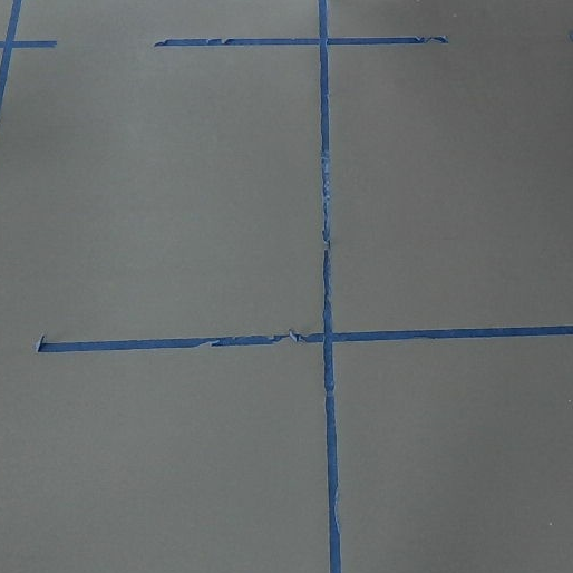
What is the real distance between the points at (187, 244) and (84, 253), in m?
0.113
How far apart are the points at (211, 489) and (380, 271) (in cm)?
29.2
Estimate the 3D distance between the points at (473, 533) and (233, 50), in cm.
64.6
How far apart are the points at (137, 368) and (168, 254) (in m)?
0.132
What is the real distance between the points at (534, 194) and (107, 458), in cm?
55.6
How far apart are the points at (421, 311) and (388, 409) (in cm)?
11.5
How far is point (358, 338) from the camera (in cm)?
83.3
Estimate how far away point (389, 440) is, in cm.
78.9
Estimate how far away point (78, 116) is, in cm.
93.4
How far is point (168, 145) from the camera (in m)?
0.925
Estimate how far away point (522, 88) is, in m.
0.979
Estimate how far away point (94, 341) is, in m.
0.819
